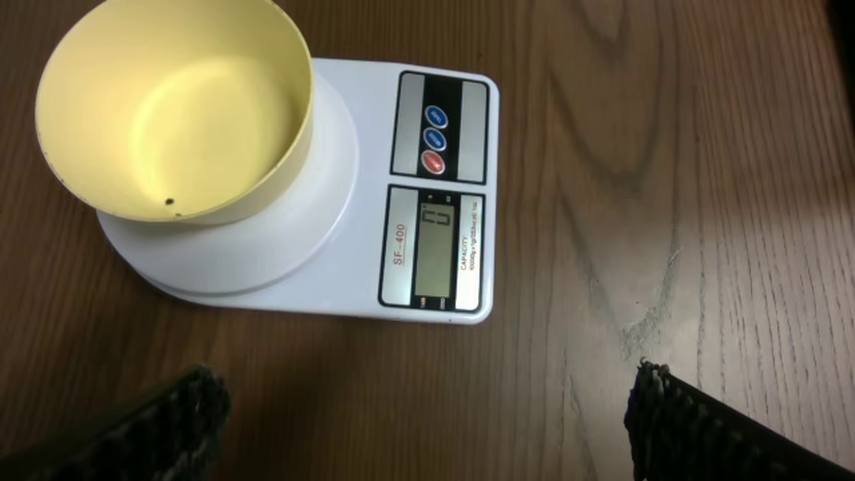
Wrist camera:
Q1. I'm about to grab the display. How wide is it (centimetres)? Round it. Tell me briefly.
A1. Maybe 2 centimetres.

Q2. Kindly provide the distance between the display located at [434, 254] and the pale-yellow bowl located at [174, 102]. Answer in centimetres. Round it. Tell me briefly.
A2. About 16 centimetres, straight-line.

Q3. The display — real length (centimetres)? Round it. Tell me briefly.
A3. Roughly 5 centimetres at its longest.

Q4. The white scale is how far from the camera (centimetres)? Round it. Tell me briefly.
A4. It's about 24 centimetres away.

